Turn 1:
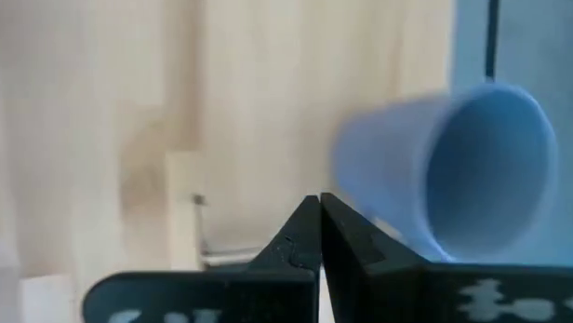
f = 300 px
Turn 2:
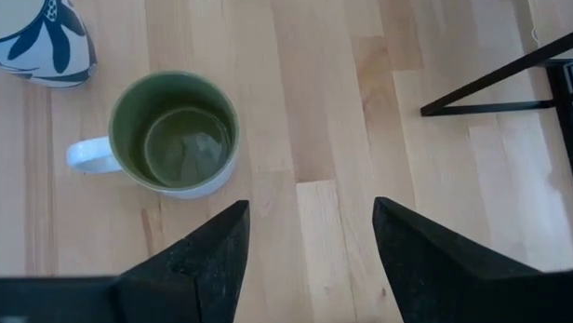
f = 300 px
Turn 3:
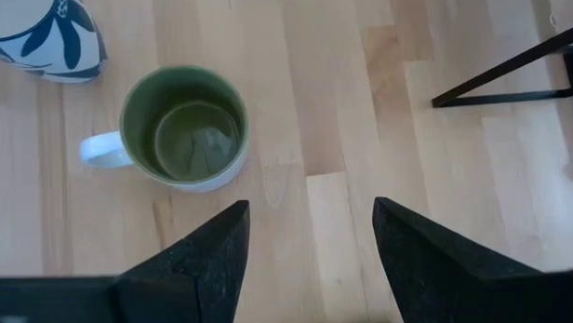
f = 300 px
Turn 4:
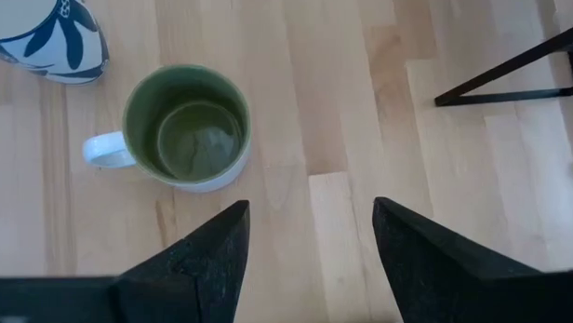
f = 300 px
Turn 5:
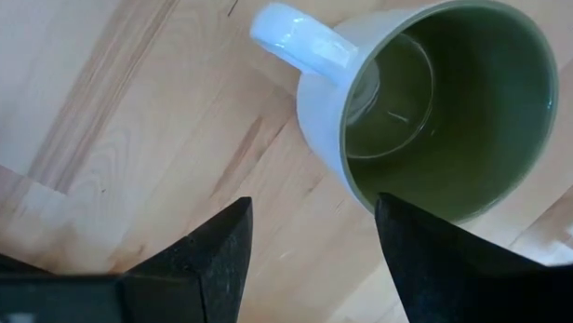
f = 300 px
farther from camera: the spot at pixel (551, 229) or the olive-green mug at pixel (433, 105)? The spot at pixel (551, 229).
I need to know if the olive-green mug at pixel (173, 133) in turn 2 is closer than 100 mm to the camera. No.
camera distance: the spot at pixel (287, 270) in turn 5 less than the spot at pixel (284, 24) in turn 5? No.
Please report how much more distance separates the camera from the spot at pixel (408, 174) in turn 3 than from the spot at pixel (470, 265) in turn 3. Approximately 292 mm.
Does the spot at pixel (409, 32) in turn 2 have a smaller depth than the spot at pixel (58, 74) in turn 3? No.
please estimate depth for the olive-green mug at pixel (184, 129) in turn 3 Approximately 310 mm.
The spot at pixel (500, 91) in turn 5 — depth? Approximately 146 mm.
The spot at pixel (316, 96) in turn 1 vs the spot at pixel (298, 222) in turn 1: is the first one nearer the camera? No.
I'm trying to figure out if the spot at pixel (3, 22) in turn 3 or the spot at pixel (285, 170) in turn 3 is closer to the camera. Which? The spot at pixel (3, 22) in turn 3.
